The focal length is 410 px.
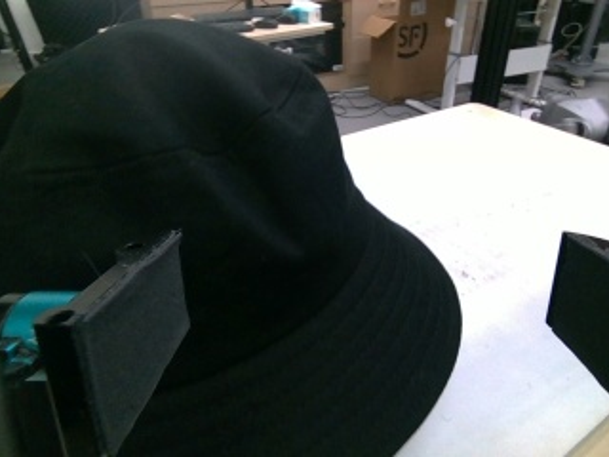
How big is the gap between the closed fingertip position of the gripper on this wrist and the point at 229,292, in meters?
0.064

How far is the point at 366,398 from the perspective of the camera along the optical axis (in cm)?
17.5

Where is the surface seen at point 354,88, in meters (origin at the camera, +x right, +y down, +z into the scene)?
(0.381, -1.050, 3.082)

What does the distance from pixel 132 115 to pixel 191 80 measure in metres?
0.025

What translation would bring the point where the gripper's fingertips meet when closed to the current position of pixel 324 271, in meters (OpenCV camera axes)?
(-0.007, 0.011, 0.069)

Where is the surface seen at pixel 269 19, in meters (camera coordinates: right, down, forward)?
(-0.147, -0.878, 1.745)

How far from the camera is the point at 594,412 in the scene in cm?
28.7

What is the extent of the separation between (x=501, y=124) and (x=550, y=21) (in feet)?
8.285

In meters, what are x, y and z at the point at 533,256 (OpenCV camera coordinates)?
(0.249, 0.030, 0.433)

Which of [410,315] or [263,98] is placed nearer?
[263,98]

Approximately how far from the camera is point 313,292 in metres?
0.180

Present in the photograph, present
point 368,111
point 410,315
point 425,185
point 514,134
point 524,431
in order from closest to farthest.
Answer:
1. point 410,315
2. point 524,431
3. point 425,185
4. point 514,134
5. point 368,111

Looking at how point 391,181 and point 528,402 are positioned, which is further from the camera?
point 391,181

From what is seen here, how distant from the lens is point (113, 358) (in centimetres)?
6.5

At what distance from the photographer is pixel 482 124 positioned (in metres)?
0.749

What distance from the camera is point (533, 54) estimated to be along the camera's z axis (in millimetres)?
2452

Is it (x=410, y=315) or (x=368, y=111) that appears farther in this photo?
(x=368, y=111)

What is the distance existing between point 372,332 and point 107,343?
0.472 ft

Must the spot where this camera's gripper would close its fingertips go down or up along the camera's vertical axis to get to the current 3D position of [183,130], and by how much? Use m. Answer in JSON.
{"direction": "up", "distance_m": 0.042}

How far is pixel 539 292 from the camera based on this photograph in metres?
0.387

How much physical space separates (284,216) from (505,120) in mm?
742

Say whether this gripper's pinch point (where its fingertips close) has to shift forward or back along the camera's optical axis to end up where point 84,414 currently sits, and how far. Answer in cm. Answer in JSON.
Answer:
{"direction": "back", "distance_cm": 5.3}

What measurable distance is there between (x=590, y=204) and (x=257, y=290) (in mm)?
524

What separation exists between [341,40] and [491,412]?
294.8 cm

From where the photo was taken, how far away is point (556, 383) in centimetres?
30.7

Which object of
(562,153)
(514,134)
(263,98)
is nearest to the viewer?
(263,98)

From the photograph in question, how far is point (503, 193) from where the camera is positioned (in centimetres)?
54.2
